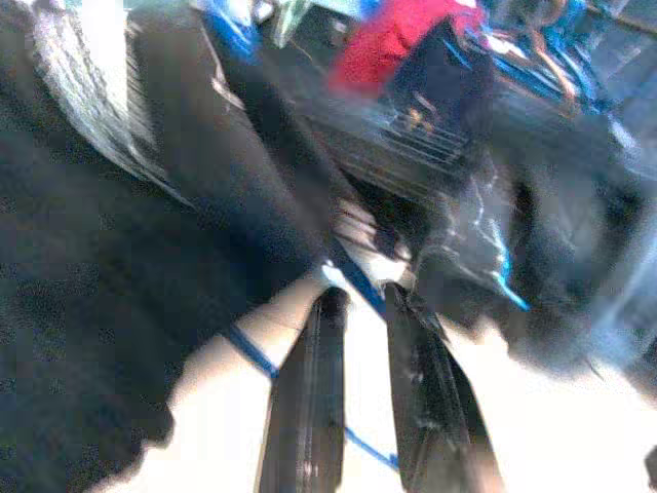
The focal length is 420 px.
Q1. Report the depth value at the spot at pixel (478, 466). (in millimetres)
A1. approx. 58 millimetres

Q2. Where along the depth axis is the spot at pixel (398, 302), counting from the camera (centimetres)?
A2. approx. 8.8 centimetres

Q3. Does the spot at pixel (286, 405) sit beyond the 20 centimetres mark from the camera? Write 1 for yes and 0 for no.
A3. 0

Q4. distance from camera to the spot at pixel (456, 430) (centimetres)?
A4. approx. 6.4 centimetres

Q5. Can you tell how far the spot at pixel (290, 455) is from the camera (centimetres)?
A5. approx. 6.3 centimetres

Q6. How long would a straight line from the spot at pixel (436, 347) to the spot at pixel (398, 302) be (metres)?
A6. approx. 0.015 metres

